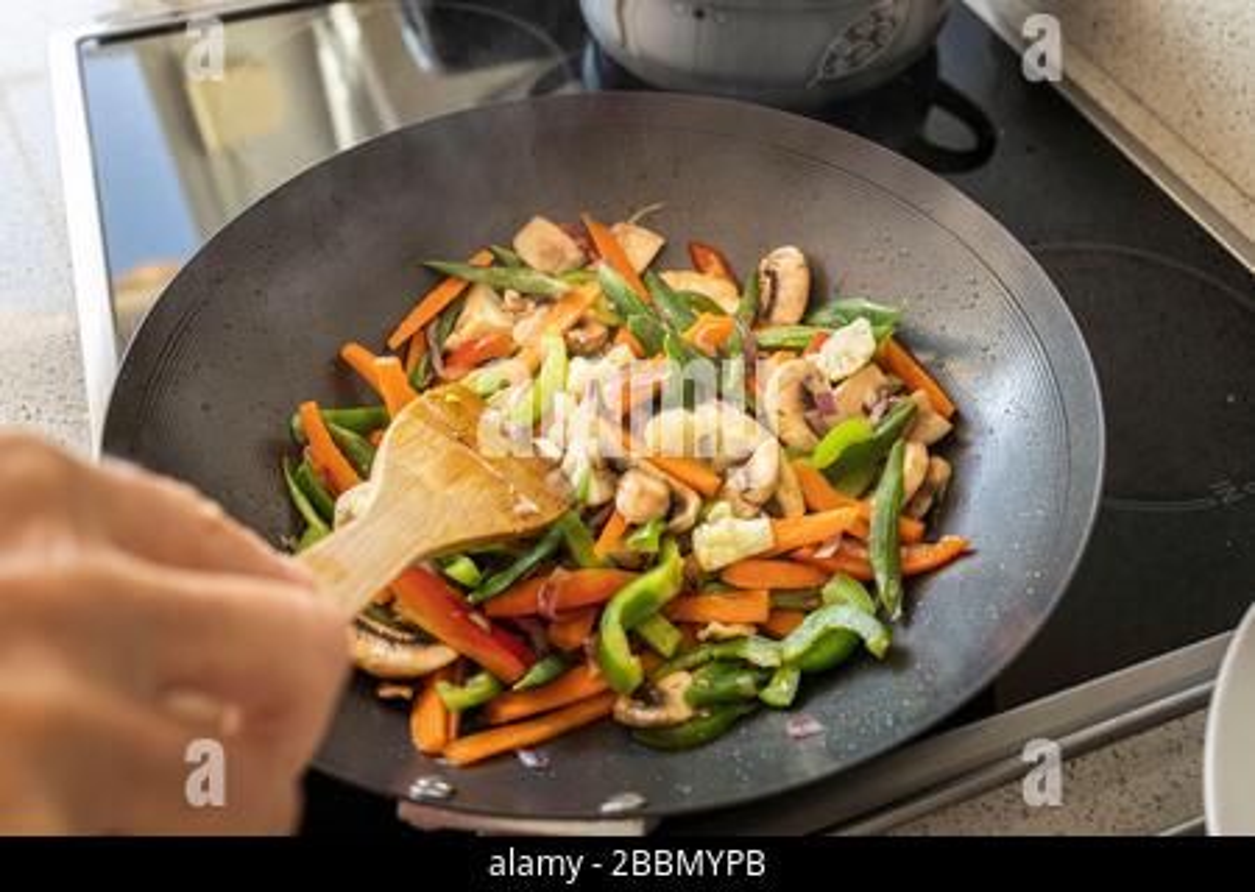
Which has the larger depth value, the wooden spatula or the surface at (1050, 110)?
the surface at (1050, 110)
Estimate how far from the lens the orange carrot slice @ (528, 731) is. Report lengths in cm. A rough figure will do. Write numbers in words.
sixty-four centimetres
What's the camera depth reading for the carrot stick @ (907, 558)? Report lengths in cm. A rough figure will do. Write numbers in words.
sixty-seven centimetres
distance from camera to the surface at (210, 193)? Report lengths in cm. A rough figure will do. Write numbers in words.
eighty-four centimetres
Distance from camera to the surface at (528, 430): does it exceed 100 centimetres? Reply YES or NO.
NO
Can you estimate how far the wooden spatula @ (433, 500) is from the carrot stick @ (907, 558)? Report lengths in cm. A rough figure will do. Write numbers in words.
sixteen centimetres
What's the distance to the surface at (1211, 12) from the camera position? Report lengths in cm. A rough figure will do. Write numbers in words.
eighty centimetres
